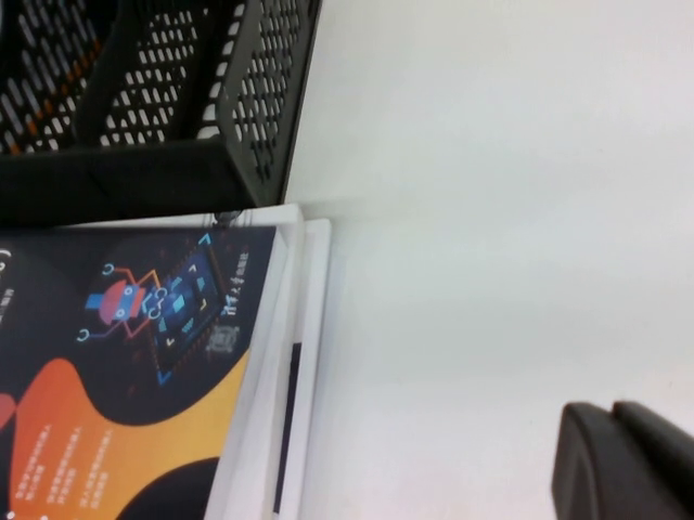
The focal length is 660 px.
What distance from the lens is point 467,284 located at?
1.210 feet

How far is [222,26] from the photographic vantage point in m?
0.547

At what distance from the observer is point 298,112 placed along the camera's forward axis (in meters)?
0.476

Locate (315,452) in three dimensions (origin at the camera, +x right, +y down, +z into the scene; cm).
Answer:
(-1.5, 8.9, 33.0)

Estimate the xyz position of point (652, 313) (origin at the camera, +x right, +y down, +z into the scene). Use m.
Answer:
(0.156, 0.020, 0.337)

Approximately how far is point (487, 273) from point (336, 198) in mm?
113

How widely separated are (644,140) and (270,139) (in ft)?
0.748

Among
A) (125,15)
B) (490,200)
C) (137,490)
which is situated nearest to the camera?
(137,490)

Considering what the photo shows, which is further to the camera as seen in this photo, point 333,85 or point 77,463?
point 333,85

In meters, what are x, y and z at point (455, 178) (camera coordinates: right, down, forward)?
(0.070, -0.061, 0.416)

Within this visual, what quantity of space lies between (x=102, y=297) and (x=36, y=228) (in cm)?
8.7

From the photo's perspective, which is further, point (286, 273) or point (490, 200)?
point (490, 200)

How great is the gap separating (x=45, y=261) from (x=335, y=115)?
220 mm

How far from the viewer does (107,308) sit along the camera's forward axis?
13.25 inches

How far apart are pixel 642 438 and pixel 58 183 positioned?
0.342 m

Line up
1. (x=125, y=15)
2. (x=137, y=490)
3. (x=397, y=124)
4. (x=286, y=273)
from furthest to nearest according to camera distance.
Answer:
(x=125, y=15) > (x=397, y=124) > (x=286, y=273) > (x=137, y=490)

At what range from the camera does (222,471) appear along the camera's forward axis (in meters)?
0.280

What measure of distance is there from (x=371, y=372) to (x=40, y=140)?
299mm

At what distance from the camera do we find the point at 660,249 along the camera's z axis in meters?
0.357

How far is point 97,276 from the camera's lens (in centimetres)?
34.9

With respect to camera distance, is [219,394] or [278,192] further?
[278,192]

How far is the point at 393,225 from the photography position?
15.90 inches

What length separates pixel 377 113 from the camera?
1.522ft
